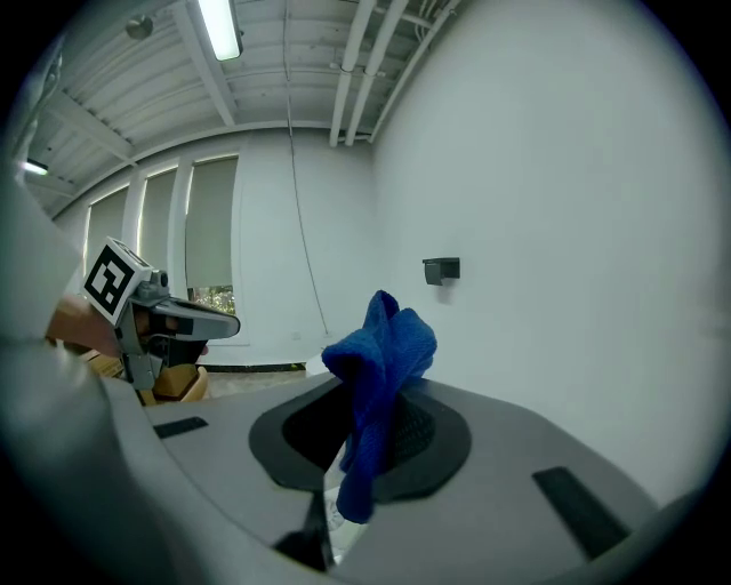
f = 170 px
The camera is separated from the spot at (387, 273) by 1.6 metres.
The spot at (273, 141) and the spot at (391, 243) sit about 1.8 metres from each other.
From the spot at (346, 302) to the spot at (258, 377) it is 1.3 metres.
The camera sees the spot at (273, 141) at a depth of 1.4 metres.
